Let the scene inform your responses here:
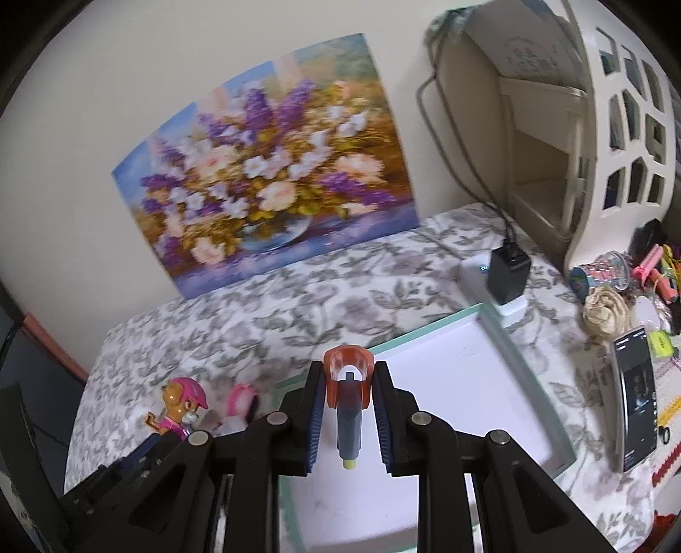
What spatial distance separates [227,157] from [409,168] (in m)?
0.35

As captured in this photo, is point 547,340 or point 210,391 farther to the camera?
point 210,391

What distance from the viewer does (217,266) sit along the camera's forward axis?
0.54 meters

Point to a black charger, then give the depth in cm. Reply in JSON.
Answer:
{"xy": [509, 272], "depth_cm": 24.9}

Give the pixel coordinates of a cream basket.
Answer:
(626, 128)

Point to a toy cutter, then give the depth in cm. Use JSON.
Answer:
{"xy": [349, 409], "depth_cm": 11.6}

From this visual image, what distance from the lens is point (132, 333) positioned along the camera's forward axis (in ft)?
1.94

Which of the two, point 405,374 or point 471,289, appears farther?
point 471,289

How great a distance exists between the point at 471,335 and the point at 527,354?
3.20 inches

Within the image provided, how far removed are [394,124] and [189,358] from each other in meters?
0.56

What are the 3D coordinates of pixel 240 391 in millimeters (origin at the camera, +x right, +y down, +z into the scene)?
(-157, 138, 353)

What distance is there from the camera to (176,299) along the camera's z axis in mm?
616

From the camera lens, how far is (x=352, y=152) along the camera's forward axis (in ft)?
1.32

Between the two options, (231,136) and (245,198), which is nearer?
(231,136)

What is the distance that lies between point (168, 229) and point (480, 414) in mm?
654

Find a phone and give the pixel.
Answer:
(636, 396)

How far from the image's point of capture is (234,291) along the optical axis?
0.54 m

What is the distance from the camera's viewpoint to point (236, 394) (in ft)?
1.15

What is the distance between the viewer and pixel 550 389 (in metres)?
0.22

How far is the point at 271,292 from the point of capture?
49.4 cm

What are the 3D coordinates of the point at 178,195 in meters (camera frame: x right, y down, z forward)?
(-0.341, -0.215, 0.427)
